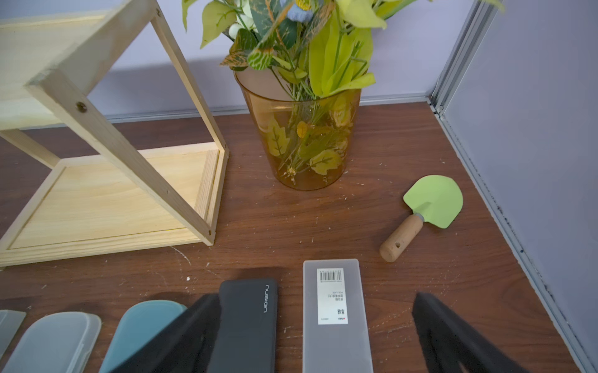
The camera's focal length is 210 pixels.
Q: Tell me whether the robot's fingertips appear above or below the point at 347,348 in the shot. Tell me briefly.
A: In the shot, the robot's fingertips are above the point at 347,348.
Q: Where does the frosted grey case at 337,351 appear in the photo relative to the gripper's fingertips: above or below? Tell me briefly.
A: The frosted grey case at 337,351 appears below the gripper's fingertips in the photo.
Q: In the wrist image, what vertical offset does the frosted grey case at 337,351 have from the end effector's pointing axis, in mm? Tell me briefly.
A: Approximately 153 mm down.
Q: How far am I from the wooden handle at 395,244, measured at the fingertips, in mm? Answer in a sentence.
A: Distance is 216 mm.
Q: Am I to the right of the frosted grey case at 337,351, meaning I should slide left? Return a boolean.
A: false
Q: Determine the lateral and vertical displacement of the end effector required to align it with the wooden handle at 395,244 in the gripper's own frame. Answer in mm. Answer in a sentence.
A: It's 116 mm right and 98 mm down.
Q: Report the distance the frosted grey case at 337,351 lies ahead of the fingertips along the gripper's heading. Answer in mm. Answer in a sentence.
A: I'd say 61 mm.
